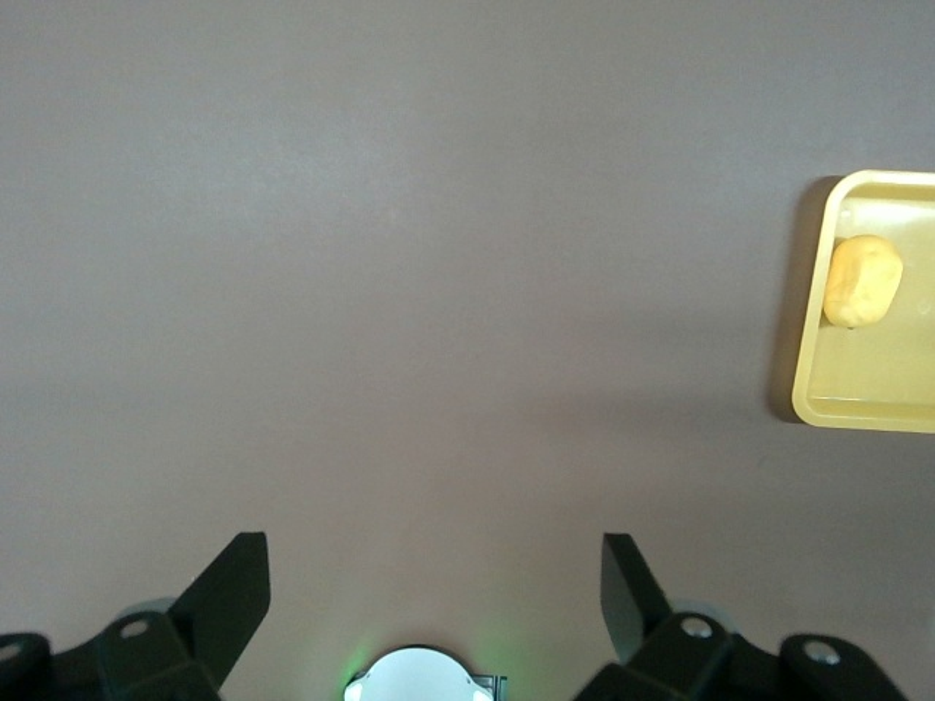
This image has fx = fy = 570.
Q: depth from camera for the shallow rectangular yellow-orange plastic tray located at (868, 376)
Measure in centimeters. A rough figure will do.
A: 61 centimeters or so.
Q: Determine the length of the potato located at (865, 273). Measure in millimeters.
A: It's about 91 millimeters long.
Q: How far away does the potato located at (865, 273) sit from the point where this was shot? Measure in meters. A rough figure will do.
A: I'd estimate 0.55 meters.
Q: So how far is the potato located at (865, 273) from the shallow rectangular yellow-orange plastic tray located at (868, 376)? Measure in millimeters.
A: I get 125 millimeters.
